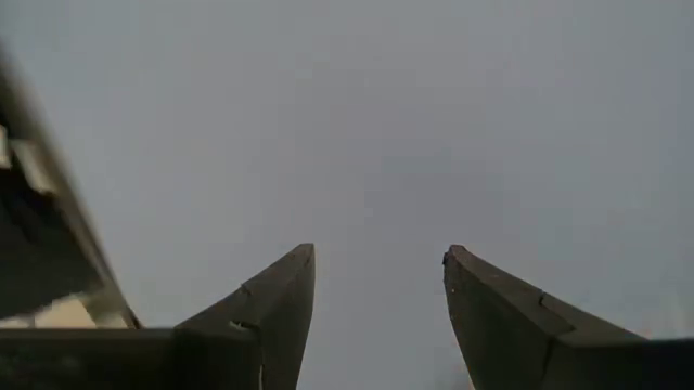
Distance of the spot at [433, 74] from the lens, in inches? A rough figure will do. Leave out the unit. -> 7
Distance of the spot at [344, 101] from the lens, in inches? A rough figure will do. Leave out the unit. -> 7
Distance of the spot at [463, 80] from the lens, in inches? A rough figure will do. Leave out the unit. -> 7
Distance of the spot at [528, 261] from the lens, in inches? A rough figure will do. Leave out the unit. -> 7
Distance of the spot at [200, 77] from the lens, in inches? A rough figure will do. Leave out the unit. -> 8
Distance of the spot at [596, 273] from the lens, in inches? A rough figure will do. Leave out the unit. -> 7
